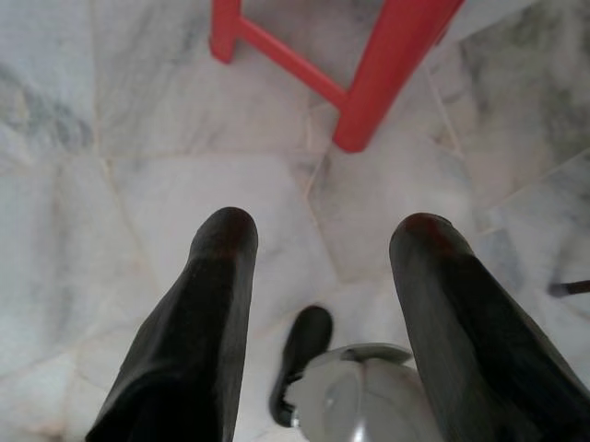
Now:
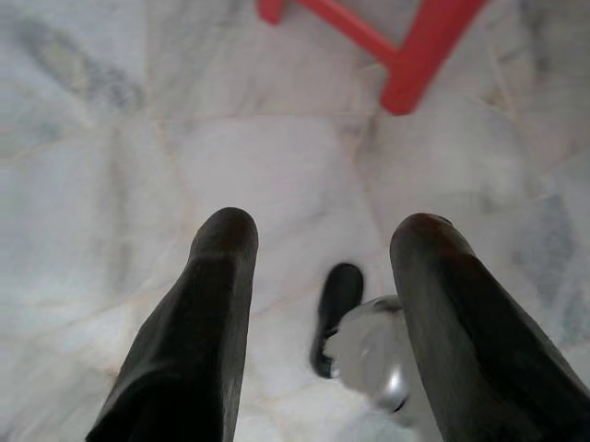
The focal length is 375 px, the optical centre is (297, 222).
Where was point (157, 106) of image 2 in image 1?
[104, 142]
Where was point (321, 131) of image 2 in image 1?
[275, 168]
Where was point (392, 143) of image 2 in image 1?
[345, 180]
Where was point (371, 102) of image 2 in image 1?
[324, 140]
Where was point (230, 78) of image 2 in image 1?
[182, 115]
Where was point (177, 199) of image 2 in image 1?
[125, 239]
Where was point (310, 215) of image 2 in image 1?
[265, 253]
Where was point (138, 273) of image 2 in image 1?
[80, 320]
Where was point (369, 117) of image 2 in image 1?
[322, 155]
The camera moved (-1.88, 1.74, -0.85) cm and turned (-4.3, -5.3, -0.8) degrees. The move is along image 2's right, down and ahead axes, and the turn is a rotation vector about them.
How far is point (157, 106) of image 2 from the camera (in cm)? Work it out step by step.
Same point in image 1: (104, 142)
Lens distortion: small
Corrected for the turn = (104, 142) rotated by (4.3, 5.3, 0.8) degrees = (144, 114)
Parallax in x = 144 - 157 = -13 px
Pixels from centre = 144 - 297 = -153 px
Depth = (focal length * move right - pixels from centre * move ahead) / parallax = (375 * (-1.88) - (-153) * (-0.85)) / (-13) = (-705 - 130.05) / (-13) = -835.05 / (-13) = 64.2 cm
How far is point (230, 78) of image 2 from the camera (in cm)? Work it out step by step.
Same point in image 1: (182, 115)
Lens distortion: small
Corrected for the turn = (182, 115) rotated by (4.3, 5.3, 0.8) degrees = (218, 85)
Parallax in x = 218 - 230 = -12 px
Pixels from centre = 218 - 297 = -79 px
Depth = (focal length * move right - pixels from centre * move ahead) / parallax = (375 * (-1.88) - (-79) * (-0.85)) / (-12) = (-705 - 67.15) / (-12) = -772.15 / (-12) = 64.3 cm
